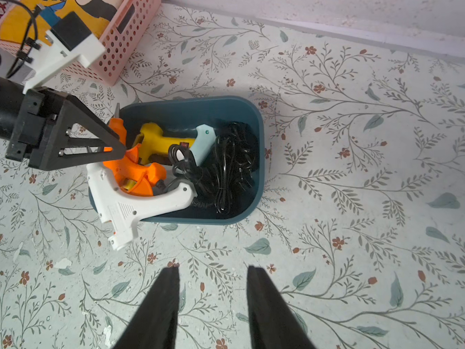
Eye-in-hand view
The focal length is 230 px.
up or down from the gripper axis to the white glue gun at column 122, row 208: down
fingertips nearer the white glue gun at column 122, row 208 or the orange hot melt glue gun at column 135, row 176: the white glue gun
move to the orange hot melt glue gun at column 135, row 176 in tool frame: 10.6 cm to the left, 8.2 cm down, 20.3 cm forward
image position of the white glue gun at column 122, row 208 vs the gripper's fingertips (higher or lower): higher
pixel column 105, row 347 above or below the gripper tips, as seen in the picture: below
